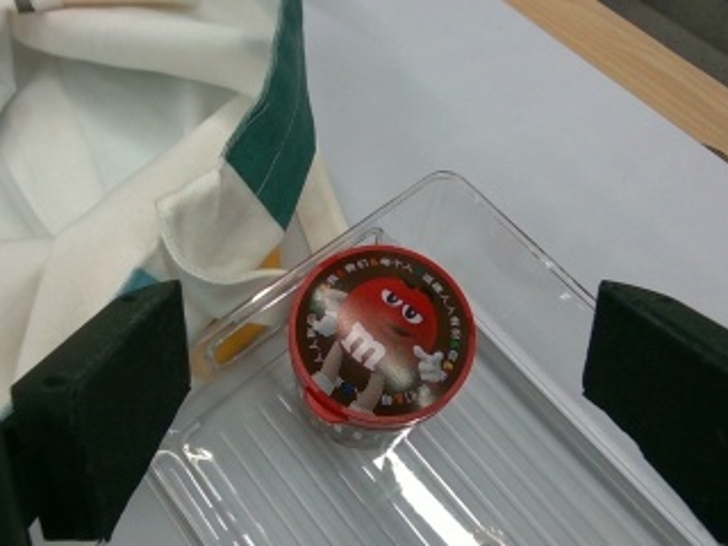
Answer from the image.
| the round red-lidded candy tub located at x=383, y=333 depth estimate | 16.5 cm |
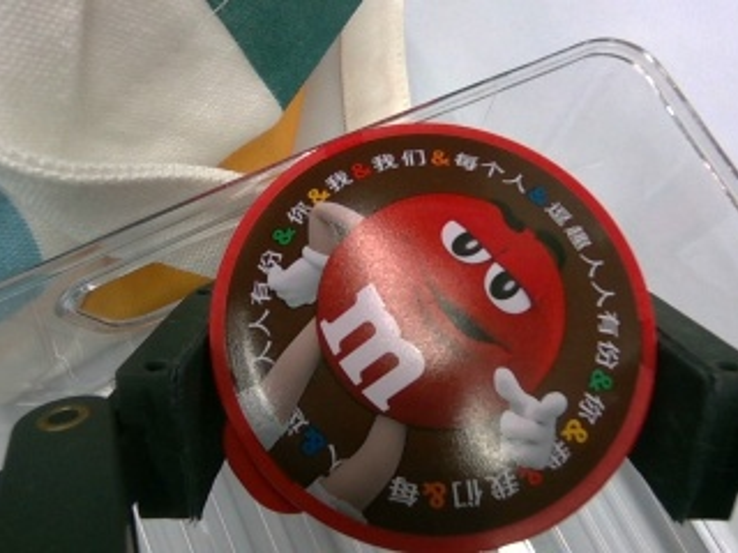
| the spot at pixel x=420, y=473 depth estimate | 6.8 cm |
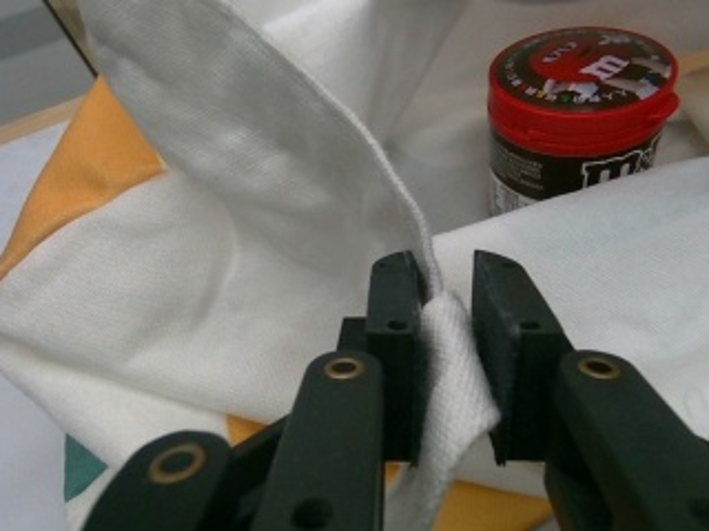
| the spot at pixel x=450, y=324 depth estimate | 9.0 cm |
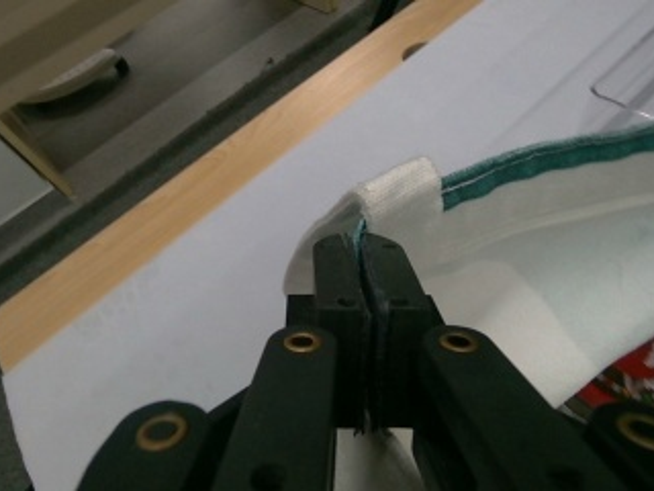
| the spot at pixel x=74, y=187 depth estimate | 133.9 cm |
